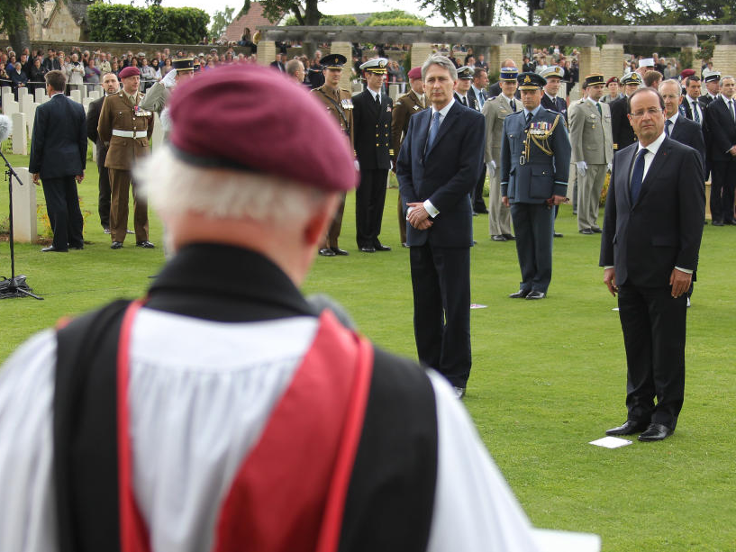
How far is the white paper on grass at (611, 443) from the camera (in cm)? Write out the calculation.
Endpoints: (589, 442), (632, 442)
Real size ~ 24.0 cm
Apparent size = 632 - 589 = 43 px
Focal length ~ 1040 px
Depth = focal length * real size / apparent size = 1040 * 24.0 / 43 = 580.5 cm
